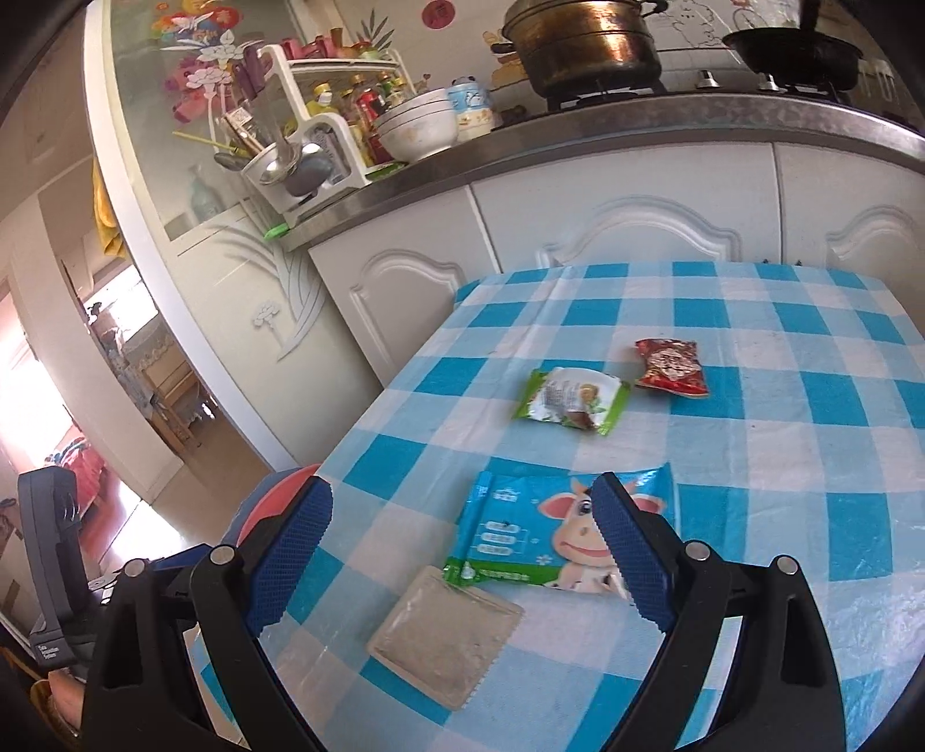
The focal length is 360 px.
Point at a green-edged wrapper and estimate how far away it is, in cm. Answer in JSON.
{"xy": [570, 398], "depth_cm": 22.3}
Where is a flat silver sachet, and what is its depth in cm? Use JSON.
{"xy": [445, 636], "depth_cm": 14.2}
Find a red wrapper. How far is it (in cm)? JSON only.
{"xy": [670, 364], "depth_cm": 21.9}
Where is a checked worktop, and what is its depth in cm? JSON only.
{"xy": [751, 405], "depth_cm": 18.4}
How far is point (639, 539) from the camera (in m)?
0.076
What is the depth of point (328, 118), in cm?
42.2
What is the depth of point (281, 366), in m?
0.711
